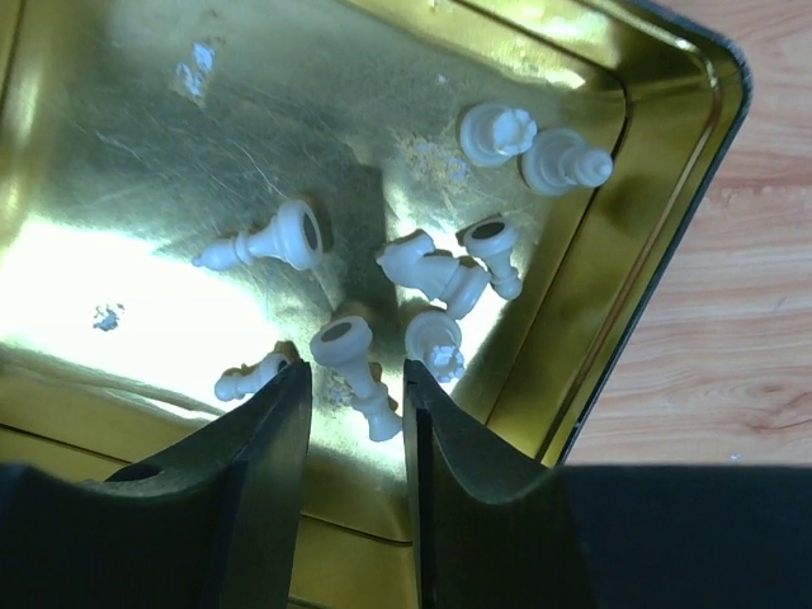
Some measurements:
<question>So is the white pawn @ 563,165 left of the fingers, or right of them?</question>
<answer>right</answer>
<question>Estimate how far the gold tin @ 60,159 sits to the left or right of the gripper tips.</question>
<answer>left 8.6 cm</answer>
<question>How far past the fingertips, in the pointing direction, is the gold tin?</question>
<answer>5.0 cm</answer>
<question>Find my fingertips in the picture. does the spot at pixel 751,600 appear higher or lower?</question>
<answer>lower</answer>
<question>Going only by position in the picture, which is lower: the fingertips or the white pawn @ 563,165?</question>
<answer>the fingertips</answer>
